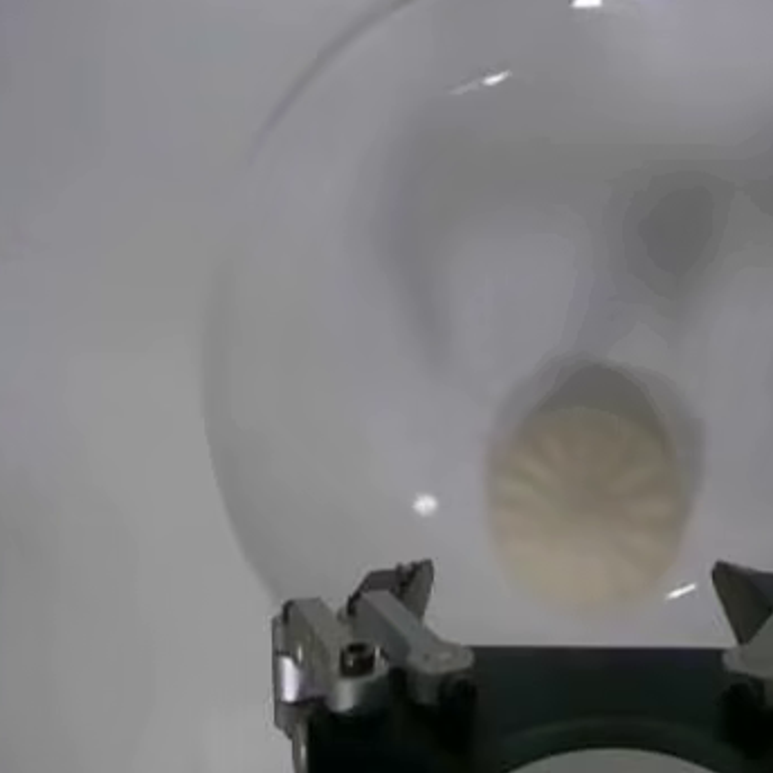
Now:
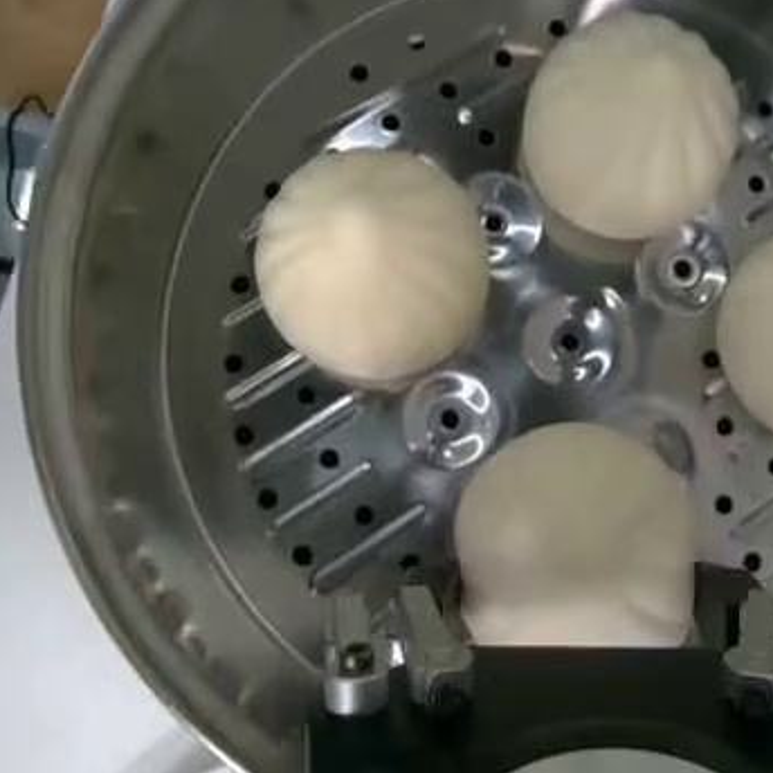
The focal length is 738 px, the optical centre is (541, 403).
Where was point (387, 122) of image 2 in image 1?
out of view
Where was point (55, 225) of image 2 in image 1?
out of view
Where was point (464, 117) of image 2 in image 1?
out of view
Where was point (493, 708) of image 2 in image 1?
on the gripper
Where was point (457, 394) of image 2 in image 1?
out of view
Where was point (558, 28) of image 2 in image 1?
out of view
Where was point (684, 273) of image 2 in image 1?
out of view
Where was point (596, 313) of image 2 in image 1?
out of view
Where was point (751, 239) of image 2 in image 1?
out of view
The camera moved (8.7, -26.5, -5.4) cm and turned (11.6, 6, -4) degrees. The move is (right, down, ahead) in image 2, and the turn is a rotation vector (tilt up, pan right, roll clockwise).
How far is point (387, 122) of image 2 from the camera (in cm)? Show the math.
In image 1: out of view, so can't triangulate
Depth by eye: about 27.1 cm
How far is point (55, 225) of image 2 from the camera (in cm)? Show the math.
In image 1: out of view, so can't triangulate
Depth by eye: about 18.9 cm
